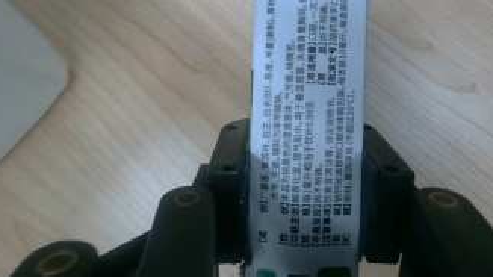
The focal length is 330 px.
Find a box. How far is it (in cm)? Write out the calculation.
Pixel: (309, 64)
Opposite edges: (250, 130), (363, 133)
Span in pixels = √((363 − 250)² + (133 − 130)²) = 113 px
Real span ≈ 2.8 cm
Depth = focal length × real span / span in pixels = 330 × 2.8 / 113 = 8.2 cm
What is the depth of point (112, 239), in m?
0.179
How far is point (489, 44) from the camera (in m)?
0.179
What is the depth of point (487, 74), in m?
0.179
